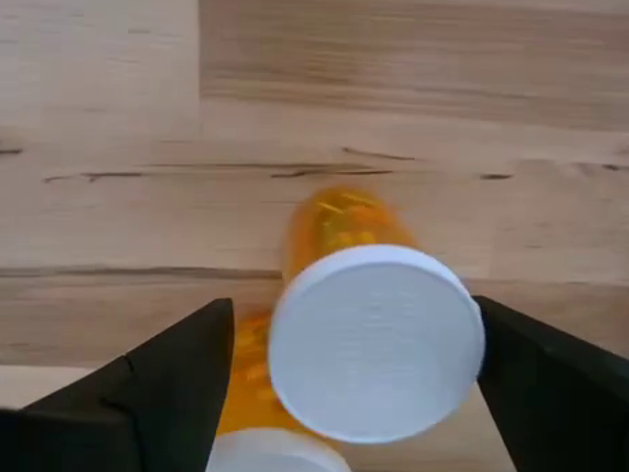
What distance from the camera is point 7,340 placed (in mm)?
160

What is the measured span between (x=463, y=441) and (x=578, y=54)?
159 mm

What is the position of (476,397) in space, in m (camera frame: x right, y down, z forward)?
(0.068, 0.067, 0.186)

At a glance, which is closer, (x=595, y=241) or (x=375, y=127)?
(x=375, y=127)

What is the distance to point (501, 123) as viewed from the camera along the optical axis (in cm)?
14.2

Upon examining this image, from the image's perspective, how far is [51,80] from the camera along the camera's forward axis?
0.419 feet

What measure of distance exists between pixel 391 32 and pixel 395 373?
0.10 m

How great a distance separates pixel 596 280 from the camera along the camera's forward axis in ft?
0.55

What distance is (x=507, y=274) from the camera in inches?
6.46

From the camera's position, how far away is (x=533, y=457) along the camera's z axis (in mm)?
79

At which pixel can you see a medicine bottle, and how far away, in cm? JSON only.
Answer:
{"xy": [366, 321], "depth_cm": 8.7}

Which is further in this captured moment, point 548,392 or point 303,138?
point 303,138

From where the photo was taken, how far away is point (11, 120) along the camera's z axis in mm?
131

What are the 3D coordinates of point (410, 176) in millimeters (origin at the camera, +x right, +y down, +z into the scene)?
(32, -19, 147)

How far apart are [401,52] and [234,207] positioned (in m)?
0.07

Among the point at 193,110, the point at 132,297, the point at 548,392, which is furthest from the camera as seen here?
the point at 132,297

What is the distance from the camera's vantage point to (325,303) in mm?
85
